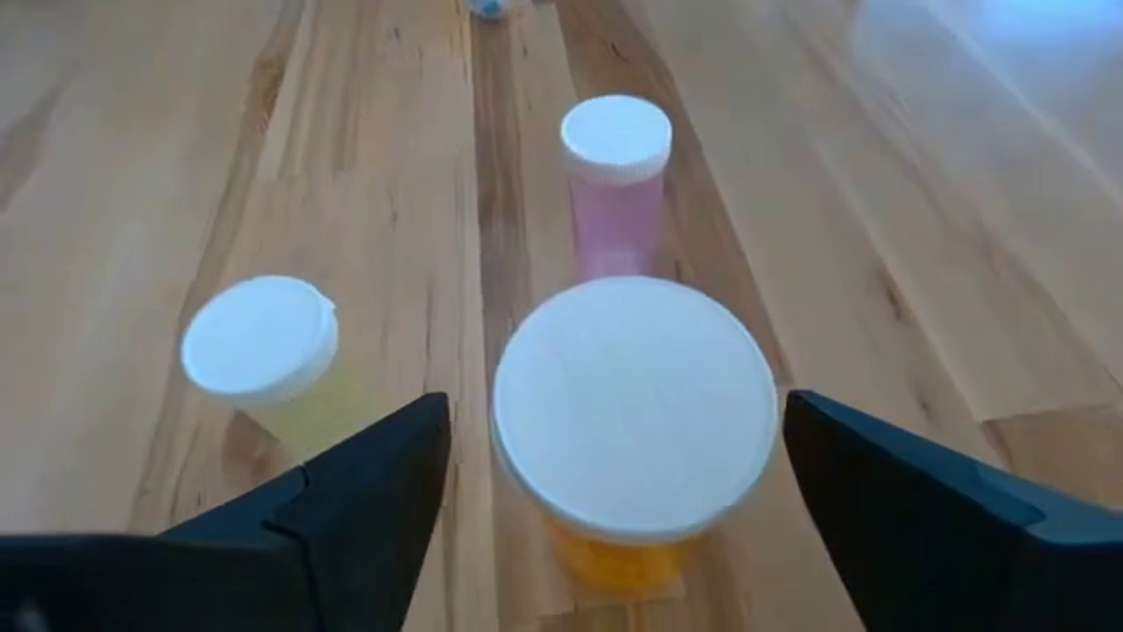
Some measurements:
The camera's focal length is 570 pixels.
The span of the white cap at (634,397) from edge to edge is 4 centimeters.
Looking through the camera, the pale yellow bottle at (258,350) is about 10 centimeters away.
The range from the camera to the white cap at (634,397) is 9 centimeters.
